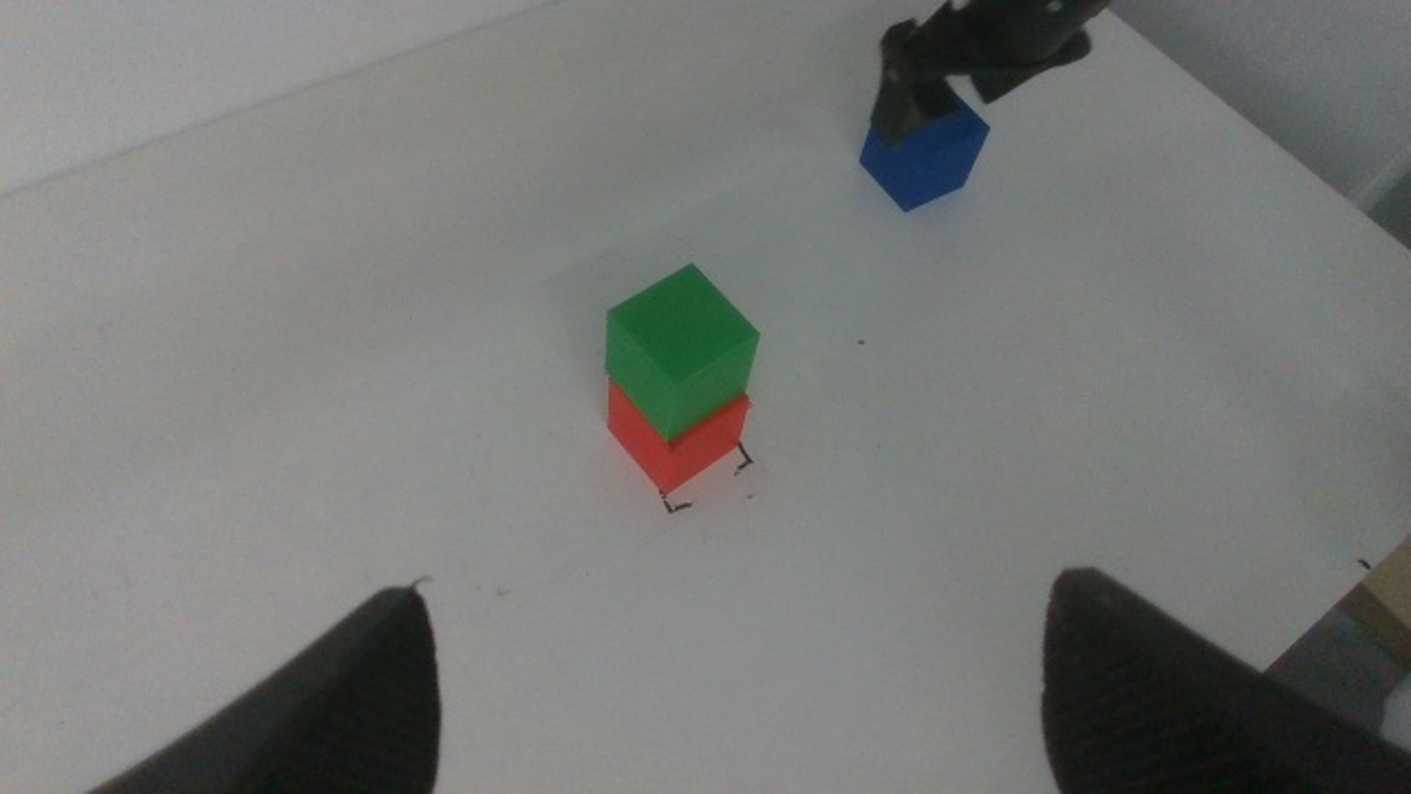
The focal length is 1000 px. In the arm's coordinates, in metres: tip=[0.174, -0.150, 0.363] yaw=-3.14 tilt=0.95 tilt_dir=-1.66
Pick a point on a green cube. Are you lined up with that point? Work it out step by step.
Green cube: pixel (682, 334)
Spot straight below the gripper: below the picture
Offset right in the picture ≈ 0.014 m
Offset up in the picture ≈ 0.219 m
Picture right, in the arm's axes = (cos(yaw), sin(yaw)) = (cos(-3.14), sin(-3.14)) = (-1.000, -0.002)
Picture up, in the arm's axes = (-sin(yaw), cos(yaw)) = (0.002, -1.000)
Move = offset right × picture right + offset up × picture up = 0.014 × (-1.000, -0.002) + 0.219 × (0.002, -1.000) = (-0.014, -0.219) m
New position = tip + move = (0.174, -0.150) + (-0.014, -0.219) = (0.160, -0.369) m
Distance to move = √((-0.014)² + (-0.219)²) = 0.219 m
Lined up (within 0.02 m)? 0.219 ≥ 0.02, so no
